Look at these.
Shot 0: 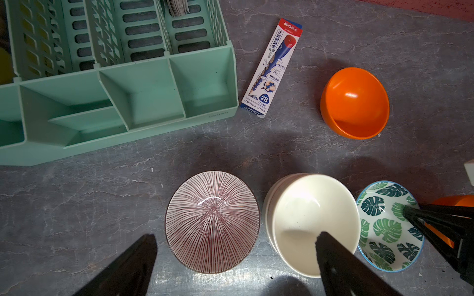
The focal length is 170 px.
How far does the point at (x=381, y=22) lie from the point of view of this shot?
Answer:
14.3 inches.
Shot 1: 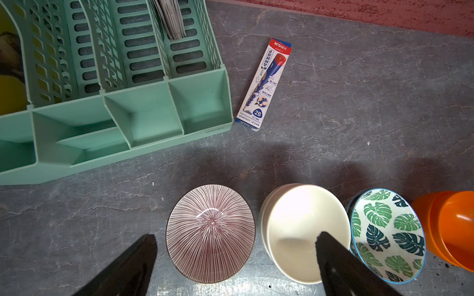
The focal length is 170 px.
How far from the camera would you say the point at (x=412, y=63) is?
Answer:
15.5 inches.
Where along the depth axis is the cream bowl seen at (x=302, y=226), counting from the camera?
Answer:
10.4 inches.
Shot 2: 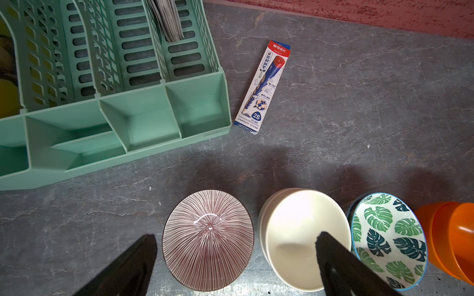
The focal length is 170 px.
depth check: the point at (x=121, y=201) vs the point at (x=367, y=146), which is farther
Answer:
The point at (x=367, y=146).
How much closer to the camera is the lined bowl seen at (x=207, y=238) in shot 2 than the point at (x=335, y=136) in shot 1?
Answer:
3.5 inches.
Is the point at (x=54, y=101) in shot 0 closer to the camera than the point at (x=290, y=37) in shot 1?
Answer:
Yep.
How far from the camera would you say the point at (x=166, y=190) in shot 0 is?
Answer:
10.5 inches.
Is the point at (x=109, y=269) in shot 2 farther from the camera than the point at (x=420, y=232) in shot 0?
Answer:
Nope.
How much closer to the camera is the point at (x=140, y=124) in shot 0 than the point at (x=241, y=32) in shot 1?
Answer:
4.1 inches.
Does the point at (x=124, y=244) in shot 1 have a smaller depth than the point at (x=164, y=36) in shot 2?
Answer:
Yep.
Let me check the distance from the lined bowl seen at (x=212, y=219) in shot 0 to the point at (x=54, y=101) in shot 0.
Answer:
10.1 inches.
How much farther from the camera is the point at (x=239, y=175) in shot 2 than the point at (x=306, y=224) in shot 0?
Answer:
1.9 inches.
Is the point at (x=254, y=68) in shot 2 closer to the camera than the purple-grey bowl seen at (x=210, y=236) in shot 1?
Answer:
Nope.
